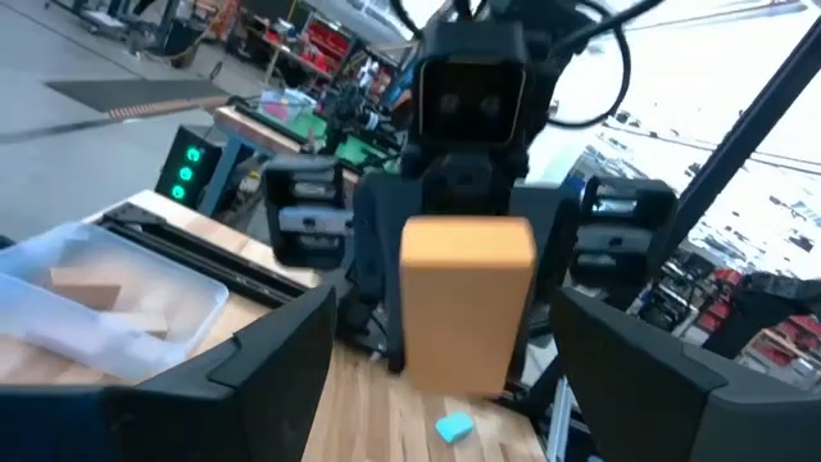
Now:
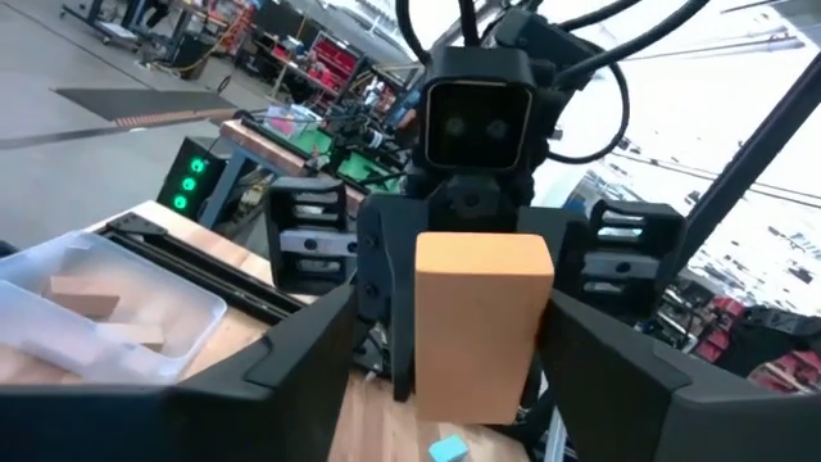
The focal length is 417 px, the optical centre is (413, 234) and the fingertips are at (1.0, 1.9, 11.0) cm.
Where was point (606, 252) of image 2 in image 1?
[599, 226]
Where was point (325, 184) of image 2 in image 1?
[321, 163]
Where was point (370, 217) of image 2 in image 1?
[365, 198]
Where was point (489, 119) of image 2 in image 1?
[483, 95]
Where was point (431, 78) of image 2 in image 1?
[424, 56]
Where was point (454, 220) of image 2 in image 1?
[448, 199]
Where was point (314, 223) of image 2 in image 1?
[313, 201]
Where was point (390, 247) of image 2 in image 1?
[384, 227]
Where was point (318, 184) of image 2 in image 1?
[315, 163]
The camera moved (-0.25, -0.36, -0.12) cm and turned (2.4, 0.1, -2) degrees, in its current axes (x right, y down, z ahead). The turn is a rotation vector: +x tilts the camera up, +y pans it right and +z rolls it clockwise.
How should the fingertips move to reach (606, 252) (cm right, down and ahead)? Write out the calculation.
Match in image 1: (599, 226)
Lens distortion: small
Without the rotation = (599, 226) rotated by (-2.4, -0.1, 2) degrees = (598, 250)
Parallax in x = 598 - 606 = -8 px, too small to triangulate
Depth by eye: about 20.0 cm
Right of the camera = (x - centre x) * depth / focal length = (606 - 413) * 20.0 / 417 = 9.3 cm
Down from the camera = (y - centre y) * depth / focal length = (252 - 234) * 20.0 / 417 = 0.9 cm
From the fingertips = (right, down, depth) - fingertips = (9.3, 0.9, 20.0) - (1.0, 1.9, 11.0) = (8.3, -1.0, 9.0) cm
Between the fingers? no
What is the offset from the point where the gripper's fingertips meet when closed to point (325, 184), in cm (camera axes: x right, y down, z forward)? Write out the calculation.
Match in image 1: (321, 163)
Lens distortion: small
Without the rotation = (321, 163) rotated by (-2.4, -0.1, 2) degrees = (323, 178)
Parallax in y = 178 - 184 = -6 px, too small to triangulate
Depth by eye: about 21.2 cm
Right of the camera = (x - centre x) * depth / focal length = (325 - 413) * 21.2 / 417 = -4.5 cm
Down from the camera = (y - centre y) * depth / focal length = (184 - 234) * 21.2 / 417 = -2.5 cm
From the fingertips = (right, down, depth) - fingertips = (-4.5, -2.5, 21.2) - (1.0, 1.9, 11.0) = (-5.5, -4.4, 10.2) cm
Between the fingers? no
